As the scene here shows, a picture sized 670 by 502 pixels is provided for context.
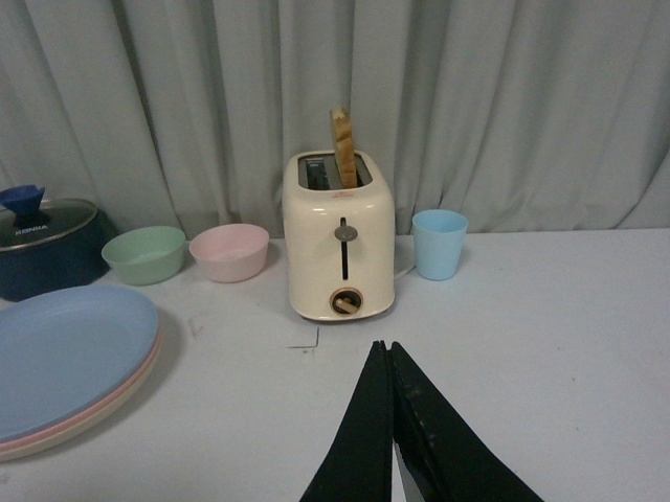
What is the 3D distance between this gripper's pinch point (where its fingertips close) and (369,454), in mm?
37

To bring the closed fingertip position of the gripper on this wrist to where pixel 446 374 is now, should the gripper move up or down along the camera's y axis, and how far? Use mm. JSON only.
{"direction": "down", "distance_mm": 104}

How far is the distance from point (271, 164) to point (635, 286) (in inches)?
21.51

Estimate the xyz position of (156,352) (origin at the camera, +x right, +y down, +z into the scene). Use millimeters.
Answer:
(-196, 106, 454)

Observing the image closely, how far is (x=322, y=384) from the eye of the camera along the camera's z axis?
433 mm

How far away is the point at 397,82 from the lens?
0.551 meters

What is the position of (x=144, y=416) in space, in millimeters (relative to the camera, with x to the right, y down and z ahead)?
(-187, 158, 406)

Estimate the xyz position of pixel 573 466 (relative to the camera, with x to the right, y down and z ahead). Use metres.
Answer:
(0.202, 0.179, 0.350)

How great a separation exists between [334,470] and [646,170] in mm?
782

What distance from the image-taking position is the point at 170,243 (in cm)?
66.8

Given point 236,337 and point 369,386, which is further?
point 236,337

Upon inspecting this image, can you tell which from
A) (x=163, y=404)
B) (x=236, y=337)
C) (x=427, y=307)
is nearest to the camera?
(x=163, y=404)

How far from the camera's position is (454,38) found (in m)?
0.521

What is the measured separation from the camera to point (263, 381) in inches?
17.34

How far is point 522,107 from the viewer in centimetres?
58.6

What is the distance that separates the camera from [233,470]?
1.161 feet

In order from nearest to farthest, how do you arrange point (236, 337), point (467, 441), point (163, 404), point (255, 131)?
point (467, 441) < point (163, 404) < point (236, 337) < point (255, 131)

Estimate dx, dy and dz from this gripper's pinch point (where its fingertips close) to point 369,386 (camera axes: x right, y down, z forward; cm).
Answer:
(-0.1, 0.3, -2.0)

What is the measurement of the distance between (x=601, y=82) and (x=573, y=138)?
81 millimetres

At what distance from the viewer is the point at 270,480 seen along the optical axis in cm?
34.4

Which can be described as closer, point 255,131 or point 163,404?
point 163,404

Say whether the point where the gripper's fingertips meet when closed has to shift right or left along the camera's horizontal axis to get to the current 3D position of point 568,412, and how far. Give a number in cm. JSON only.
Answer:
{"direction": "right", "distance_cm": 21.7}

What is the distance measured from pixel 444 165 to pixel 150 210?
1.545ft

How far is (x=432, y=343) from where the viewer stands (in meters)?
0.485

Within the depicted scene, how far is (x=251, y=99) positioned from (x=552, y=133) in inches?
17.05

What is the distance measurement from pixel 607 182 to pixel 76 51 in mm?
788

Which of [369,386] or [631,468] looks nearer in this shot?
[369,386]
